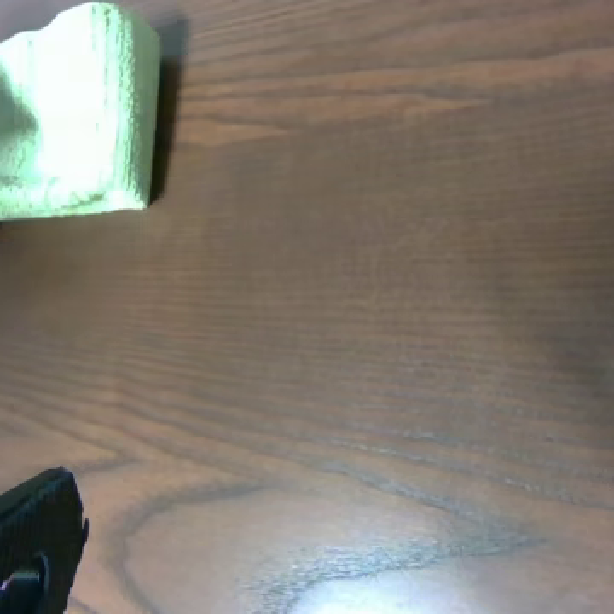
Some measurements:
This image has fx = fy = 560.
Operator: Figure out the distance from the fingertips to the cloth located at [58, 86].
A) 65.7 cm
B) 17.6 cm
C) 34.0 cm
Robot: C
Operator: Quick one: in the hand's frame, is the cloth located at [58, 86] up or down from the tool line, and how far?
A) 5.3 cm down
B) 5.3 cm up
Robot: B
